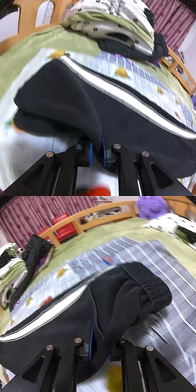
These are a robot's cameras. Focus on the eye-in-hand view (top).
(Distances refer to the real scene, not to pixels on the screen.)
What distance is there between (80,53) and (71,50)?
1.83 inches

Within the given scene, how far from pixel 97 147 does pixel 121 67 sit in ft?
1.121

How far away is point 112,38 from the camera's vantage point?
448 mm

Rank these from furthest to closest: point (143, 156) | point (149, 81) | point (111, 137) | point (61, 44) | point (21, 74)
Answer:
point (149, 81)
point (61, 44)
point (21, 74)
point (111, 137)
point (143, 156)

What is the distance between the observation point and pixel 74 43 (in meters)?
0.377

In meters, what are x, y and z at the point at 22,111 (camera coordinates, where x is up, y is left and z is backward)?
(-0.021, 0.132, -0.123)

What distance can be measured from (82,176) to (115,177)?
2.52 inches

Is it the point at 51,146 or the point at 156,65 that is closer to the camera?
the point at 51,146

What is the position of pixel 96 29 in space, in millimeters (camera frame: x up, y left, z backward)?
(391, 9, -422)

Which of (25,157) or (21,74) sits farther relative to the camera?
(21,74)

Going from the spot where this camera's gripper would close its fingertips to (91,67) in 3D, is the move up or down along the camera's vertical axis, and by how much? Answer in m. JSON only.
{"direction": "up", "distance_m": 0.142}

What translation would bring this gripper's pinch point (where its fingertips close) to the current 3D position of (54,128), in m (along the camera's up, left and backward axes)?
(-0.006, 0.070, -0.008)

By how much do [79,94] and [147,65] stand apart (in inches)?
25.85

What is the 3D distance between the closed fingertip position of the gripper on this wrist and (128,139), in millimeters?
70

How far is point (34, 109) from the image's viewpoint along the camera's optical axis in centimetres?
11.9

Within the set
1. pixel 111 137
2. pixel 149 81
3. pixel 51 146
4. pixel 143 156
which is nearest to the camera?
pixel 143 156

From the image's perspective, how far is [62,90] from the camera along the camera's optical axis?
13.7 centimetres

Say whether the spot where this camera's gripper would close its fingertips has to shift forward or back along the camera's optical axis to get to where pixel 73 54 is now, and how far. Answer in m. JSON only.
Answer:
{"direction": "forward", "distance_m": 0.173}

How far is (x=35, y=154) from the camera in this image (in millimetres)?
104

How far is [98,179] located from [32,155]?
0.122m

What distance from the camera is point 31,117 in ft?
0.415

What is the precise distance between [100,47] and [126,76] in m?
0.219

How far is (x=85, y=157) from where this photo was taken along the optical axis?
65 millimetres

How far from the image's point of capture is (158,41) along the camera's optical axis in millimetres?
550

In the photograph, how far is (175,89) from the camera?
0.628 m

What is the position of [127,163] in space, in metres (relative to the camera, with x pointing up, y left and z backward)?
(-0.047, -0.022, -0.053)

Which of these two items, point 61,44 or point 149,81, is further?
point 149,81
